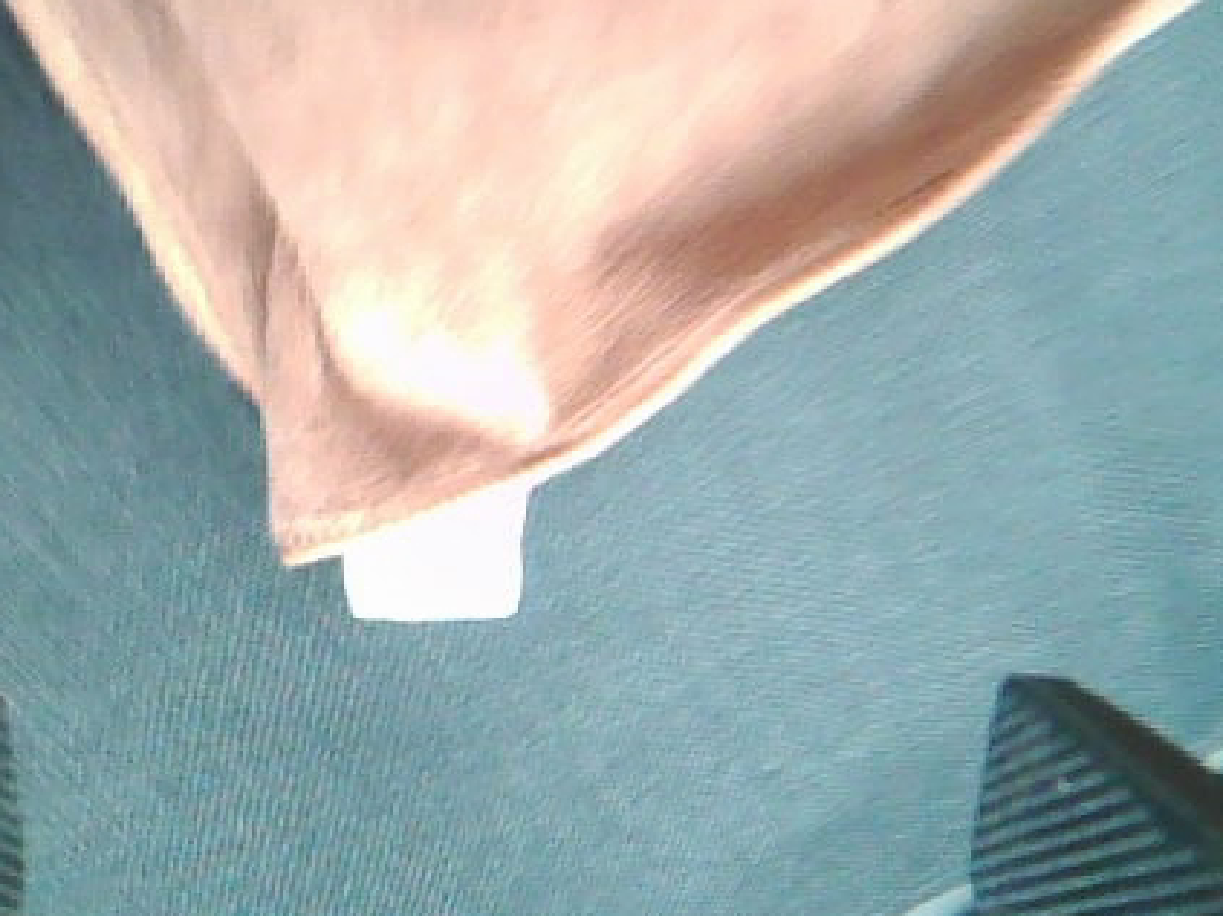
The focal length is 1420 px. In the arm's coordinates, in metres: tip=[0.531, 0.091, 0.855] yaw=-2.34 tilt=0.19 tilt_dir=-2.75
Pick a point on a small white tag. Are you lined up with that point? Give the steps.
Small white tag: at (440, 567)
Spot straight below the gripper: (367, 327)
Error right in the picture ≈ 0.013 m
Error up in the picture ≈ -0.046 m
Picture right, in the arm's axes = (cos(yaw), sin(yaw)) = (cos(-2.34), sin(-2.34)) = (-0.696, -0.718)
Picture up, in the arm's axes = (-sin(yaw), cos(yaw)) = (0.718, -0.696)
Move = error right · picture right + error up · picture up = 0.013 · (-0.696, -0.718) + (-0.046) · (0.718, -0.696) = (-0.042, 0.023) m
Goal = tip + move = (0.531, 0.091) + (-0.042, 0.023) = (0.489, 0.114) m
Distance to move = √((-0.042)² + 0.023²) = 0.048 m
Lined up (within 0.02 m)? 0.048 ≥ 0.02, so no
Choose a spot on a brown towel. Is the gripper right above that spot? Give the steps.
Brown towel: at (487, 96)
Spot straight below the gripper: (367, 327)
Error right in the picture ≈ 0.022 m
Error up in the picture ≈ 0.031 m
Picture right, in the arm's axes = (cos(yaw), sin(yaw)) = (cos(-2.34), sin(-2.34)) = (-0.696, -0.718)
Picture up, in the arm's axes = (-sin(yaw), cos(yaw)) = (0.718, -0.696)
Move = error right · picture right + error up · picture up = 0.022 · (-0.696, -0.718) + 0.031 · (0.718, -0.696) = (0.007, -0.037) m
Goal = tip + move = (0.531, 0.091) + (0.007, -0.037) = (0.538, 0.054) m
Distance to move = √(0.007² + (-0.037)²) = 0.038 m
Lined up (within 0.02 m)? 0.038 ≥ 0.02, so no
